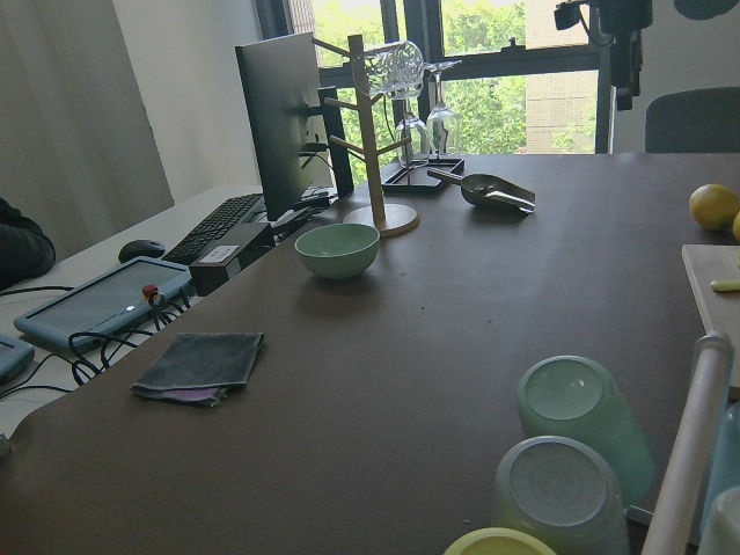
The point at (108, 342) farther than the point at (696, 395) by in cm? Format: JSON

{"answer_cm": 58.5}

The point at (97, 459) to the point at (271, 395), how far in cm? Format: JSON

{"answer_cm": 18.1}

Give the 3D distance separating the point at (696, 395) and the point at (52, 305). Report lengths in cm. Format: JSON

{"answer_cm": 110.2}

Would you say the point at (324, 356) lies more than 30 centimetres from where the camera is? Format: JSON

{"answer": true}

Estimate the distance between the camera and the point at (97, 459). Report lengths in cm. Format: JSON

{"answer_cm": 53.8}

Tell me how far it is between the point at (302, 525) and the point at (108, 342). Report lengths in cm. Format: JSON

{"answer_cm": 56.1}

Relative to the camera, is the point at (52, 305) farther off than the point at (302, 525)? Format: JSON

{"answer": true}

